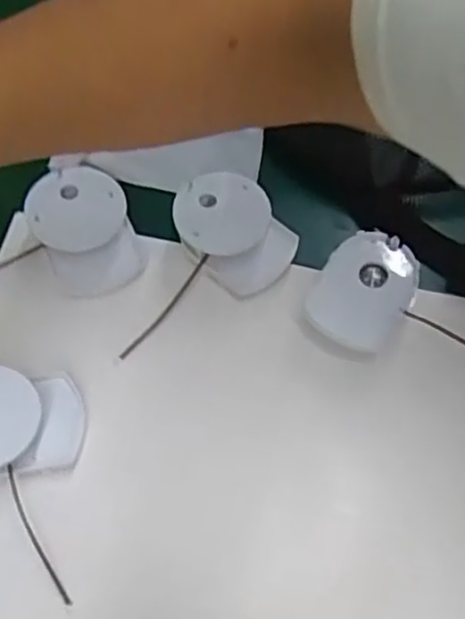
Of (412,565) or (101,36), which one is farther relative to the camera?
(412,565)

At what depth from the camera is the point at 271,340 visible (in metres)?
0.453

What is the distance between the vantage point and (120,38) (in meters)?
0.334

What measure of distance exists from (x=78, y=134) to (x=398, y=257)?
8.18 inches

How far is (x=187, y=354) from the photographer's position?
44.9 centimetres

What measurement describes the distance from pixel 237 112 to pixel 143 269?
0.154 metres

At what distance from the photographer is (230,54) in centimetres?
32.6

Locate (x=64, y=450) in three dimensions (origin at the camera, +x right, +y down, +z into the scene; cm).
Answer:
(-10.0, 8.7, 41.4)

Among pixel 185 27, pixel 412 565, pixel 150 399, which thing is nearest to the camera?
pixel 185 27

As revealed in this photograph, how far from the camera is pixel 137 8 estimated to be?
0.326m

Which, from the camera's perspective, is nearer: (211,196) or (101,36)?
(101,36)

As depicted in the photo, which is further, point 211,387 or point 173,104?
point 211,387

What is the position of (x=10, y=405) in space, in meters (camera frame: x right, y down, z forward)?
(-0.128, 0.058, 0.407)

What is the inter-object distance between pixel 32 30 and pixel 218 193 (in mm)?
158

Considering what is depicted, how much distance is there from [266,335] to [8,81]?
20.3 cm

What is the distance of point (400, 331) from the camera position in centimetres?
43.9

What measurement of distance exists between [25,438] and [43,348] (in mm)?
74

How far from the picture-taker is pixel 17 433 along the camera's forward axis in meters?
0.397

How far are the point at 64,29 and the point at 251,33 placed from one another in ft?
0.288

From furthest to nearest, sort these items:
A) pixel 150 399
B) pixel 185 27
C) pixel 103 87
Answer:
pixel 150 399 → pixel 103 87 → pixel 185 27

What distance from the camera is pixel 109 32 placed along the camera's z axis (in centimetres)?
33.4

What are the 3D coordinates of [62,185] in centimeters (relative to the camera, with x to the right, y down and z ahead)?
(-10.8, -7.7, 47.5)

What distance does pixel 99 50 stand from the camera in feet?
1.115
